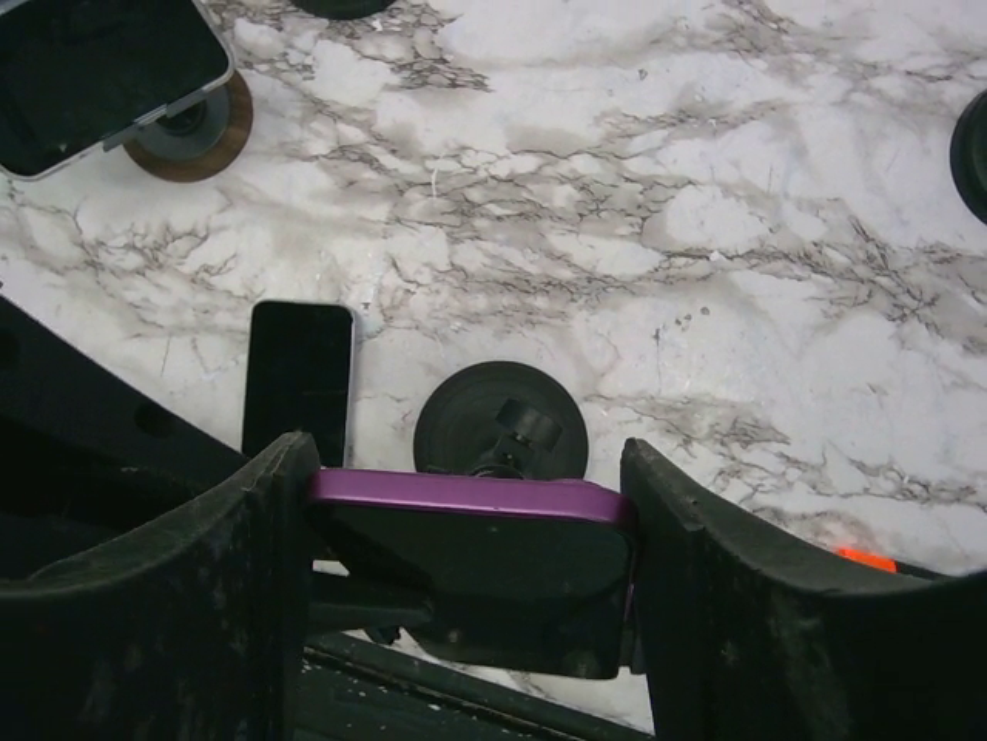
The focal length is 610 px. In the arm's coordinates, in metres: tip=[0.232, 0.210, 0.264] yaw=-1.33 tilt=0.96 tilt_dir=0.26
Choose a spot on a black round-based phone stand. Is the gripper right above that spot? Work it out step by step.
Black round-based phone stand: at (485, 409)
Where the gripper would land: (505, 438)
Error right in the image ~ -0.012 m
Error up in the image ~ 0.019 m
Image right, in the arm's axes = (cos(yaw), sin(yaw)) = (cos(-1.33), sin(-1.33)) = (0.238, -0.971)
Image up, in the arm's axes = (-sin(yaw), cos(yaw)) = (0.971, 0.238)
Move = error right * image right + error up * image up = -0.012 * (0.238, -0.971) + 0.019 * (0.971, 0.238) = (0.016, 0.016) m
New position = tip + move = (0.232, 0.210) + (0.016, 0.016) = (0.248, 0.226) m
Length of the move = sqrt(0.016**2 + 0.016**2) = 0.023 m
Lined up (within 0.02 m)? 0.023 >= 0.02, so no
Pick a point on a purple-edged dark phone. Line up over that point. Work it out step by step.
Purple-edged dark phone: at (522, 564)
Where the gripper would land: (505, 438)
Error right in the image ~ 0.011 m
Error up in the image ~ -0.023 m
Image right, in the arm's axes = (cos(yaw), sin(yaw)) = (cos(-1.33), sin(-1.33)) = (0.238, -0.971)
Image up, in the arm's axes = (-sin(yaw), cos(yaw)) = (0.971, 0.238)
Move = error right * image right + error up * image up = 0.011 * (0.238, -0.971) + (-0.023) * (0.971, 0.238) = (-0.020, -0.016) m
New position = tip + move = (0.232, 0.210) + (-0.020, -0.016) = (0.212, 0.194) m
Length of the move = sqrt((-0.020)**2 + (-0.016)**2) = 0.026 m
Lined up before the move (within 0.02 m)? 0.026 >= 0.02, so no
